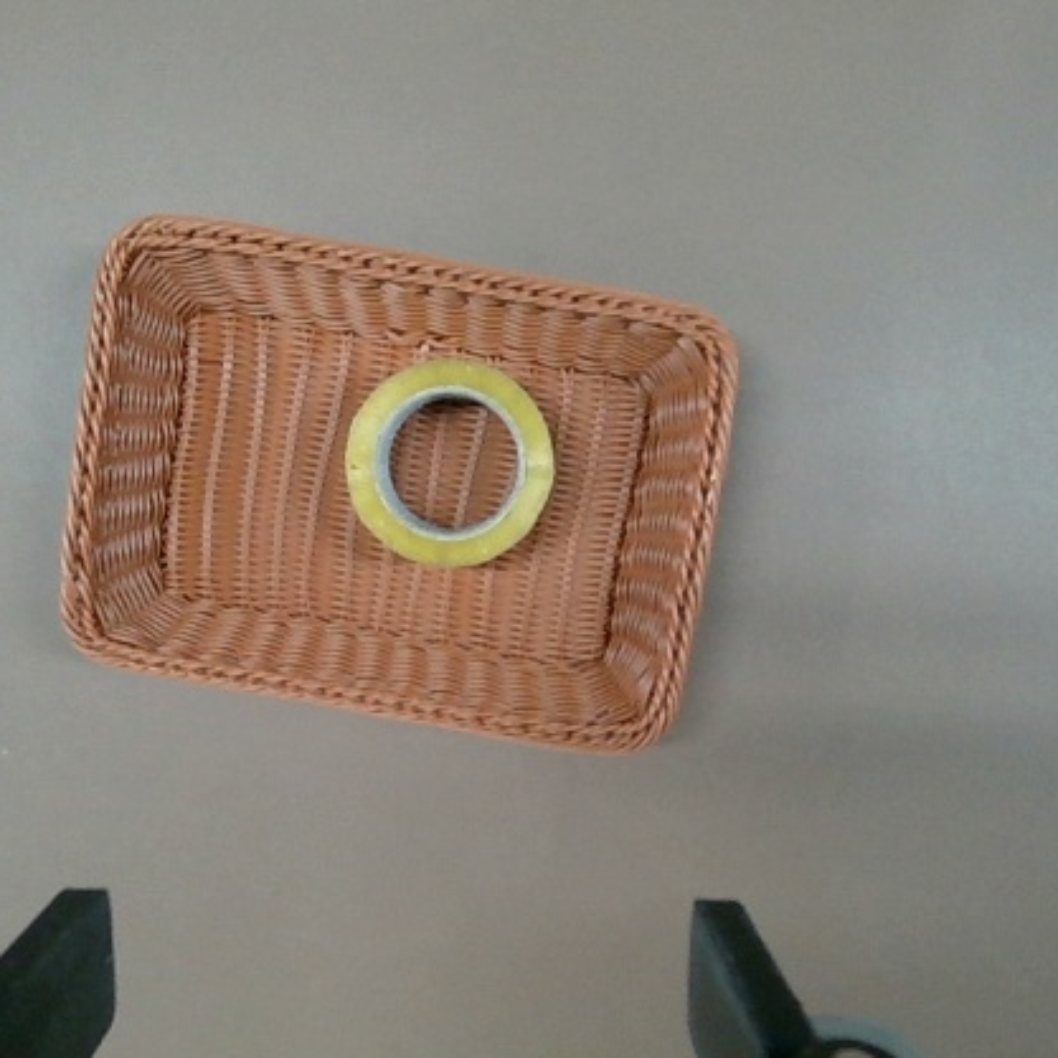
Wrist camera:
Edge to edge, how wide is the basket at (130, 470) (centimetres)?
24.2 centimetres
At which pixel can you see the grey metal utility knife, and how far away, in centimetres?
I'd need a view that shows the grey metal utility knife, and this one doesn't.
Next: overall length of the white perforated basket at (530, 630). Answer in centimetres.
I'd need a view that shows the white perforated basket, and this one doesn't.
